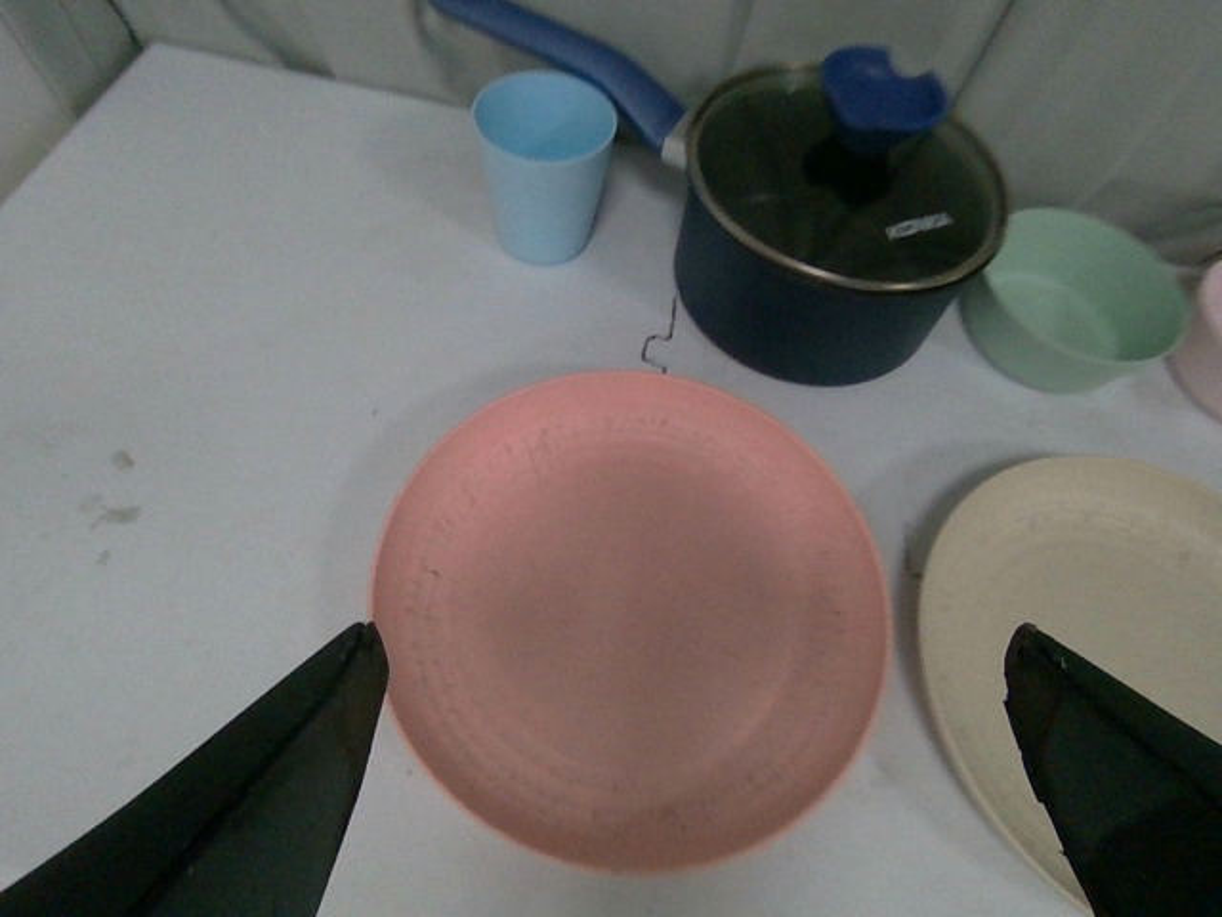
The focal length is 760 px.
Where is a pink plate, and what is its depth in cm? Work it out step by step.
Position in the image: (634, 612)
Endpoints: (583, 375), (683, 866)
Size in pixels = √((683 − 583)² + (866 − 375)²) = 501 px
Actual size ≈ 22.2 cm
Distance from the camera = focal length × actual size ÷ size in pixels = 760 × 22.2 ÷ 501 = 33.7 cm
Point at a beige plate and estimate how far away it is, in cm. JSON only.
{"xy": [1089, 549], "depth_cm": 38.5}
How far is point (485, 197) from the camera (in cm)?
48.2
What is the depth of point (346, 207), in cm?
46.7
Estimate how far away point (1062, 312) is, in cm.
47.7
